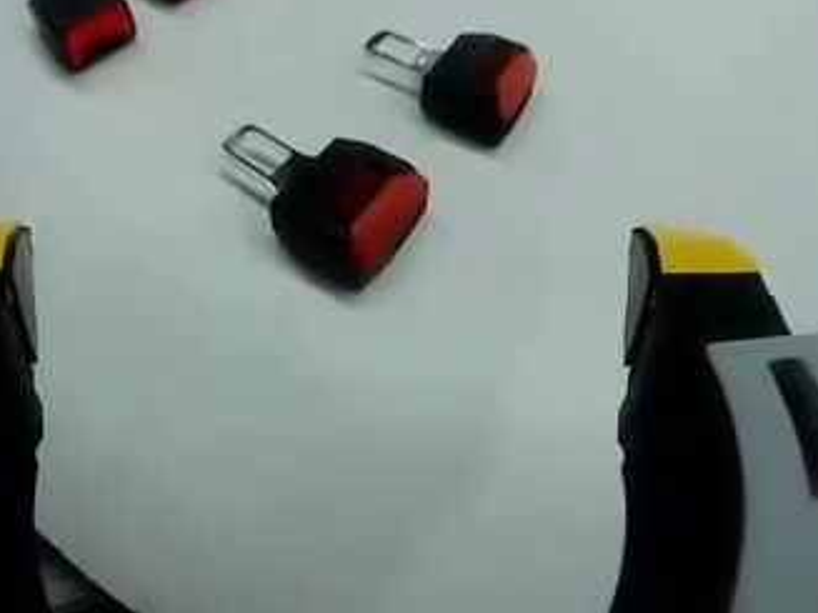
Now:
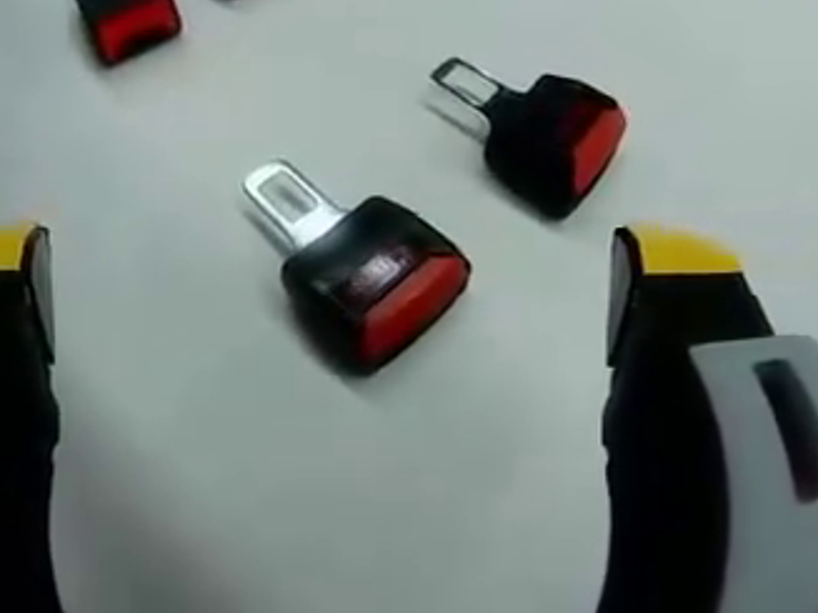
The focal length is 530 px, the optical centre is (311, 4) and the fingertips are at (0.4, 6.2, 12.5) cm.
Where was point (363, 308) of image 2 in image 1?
[346, 222]
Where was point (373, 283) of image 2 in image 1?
[351, 202]
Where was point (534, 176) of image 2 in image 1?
[465, 115]
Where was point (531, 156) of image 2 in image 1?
[460, 96]
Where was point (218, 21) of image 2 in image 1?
[167, 25]
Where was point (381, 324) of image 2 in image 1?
[364, 240]
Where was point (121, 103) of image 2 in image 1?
[89, 102]
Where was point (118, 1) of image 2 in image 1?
[78, 12]
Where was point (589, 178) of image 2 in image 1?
[512, 111]
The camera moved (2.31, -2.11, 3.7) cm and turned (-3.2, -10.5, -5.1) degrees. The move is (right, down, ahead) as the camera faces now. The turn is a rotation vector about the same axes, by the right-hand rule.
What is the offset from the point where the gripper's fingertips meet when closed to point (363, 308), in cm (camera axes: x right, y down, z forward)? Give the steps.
Match in image 1: (346, 222)
Lens distortion: too large to triangulate
Estimated depth ≈ 13.8 cm
Right of the camera ≈ 1.5 cm
Down from the camera ≈ 9.1 cm
From the fingertips = (right, down, depth) − fingertips = (1.5, 9.1, 13.8) − (0.4, 6.2, 12.5) = (1.1, 2.9, 1.3) cm
If I closed now, would that point be between the fingertips? no
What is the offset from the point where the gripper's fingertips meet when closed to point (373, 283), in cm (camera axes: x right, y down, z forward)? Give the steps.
Match in image 1: (351, 202)
Lens distortion: too large to triangulate
Estimated depth ≈ 14.5 cm
Right of the camera ≈ 1.9 cm
Down from the camera ≈ 8.6 cm
From the fingertips = (right, down, depth) − fingertips = (1.9, 8.6, 14.5) − (0.4, 6.2, 12.5) = (1.5, 2.4, 2.0) cm
If I closed now, would that point be between the fingertips? no
